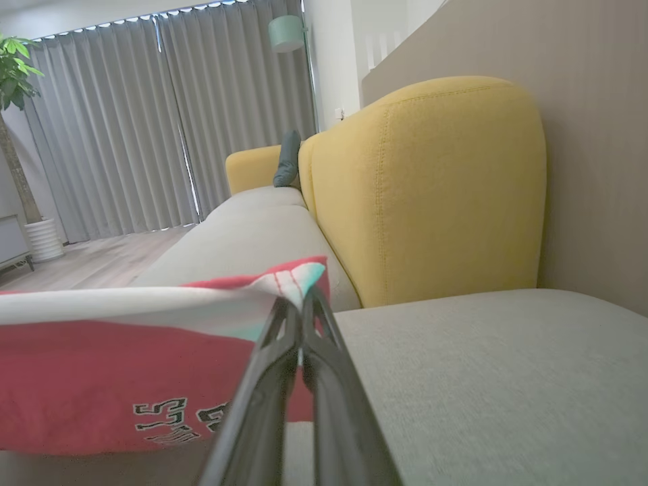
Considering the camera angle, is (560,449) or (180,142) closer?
(560,449)

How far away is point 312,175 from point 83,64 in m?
3.26

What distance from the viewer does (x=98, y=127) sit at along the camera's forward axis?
3.39 m

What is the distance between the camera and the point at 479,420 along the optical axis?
0.26 meters

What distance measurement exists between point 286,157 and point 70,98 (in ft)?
8.63

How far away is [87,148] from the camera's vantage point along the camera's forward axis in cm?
342.4

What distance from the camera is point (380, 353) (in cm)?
35.3

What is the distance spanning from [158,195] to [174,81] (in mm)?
1190

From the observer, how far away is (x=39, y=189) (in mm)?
3251

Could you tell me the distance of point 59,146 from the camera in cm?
338.0

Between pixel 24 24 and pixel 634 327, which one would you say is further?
pixel 24 24

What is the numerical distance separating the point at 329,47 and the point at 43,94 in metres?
3.03

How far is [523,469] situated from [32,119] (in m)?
4.66

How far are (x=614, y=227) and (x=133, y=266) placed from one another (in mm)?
2559

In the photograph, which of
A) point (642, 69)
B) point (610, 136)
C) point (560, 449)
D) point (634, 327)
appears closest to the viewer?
point (560, 449)

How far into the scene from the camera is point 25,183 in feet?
9.26

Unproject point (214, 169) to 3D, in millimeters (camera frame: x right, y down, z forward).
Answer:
(-1218, -810, 3675)

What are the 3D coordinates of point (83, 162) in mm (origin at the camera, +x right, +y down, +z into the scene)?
(-2606, -882, 3450)

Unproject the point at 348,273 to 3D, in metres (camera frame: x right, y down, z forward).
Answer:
(0.056, 0.072, 0.771)

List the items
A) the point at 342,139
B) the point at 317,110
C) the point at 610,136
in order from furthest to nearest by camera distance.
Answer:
the point at 317,110 → the point at 342,139 → the point at 610,136

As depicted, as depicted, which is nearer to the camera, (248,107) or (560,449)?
(560,449)

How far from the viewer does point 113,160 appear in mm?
3495

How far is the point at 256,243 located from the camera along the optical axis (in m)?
0.93
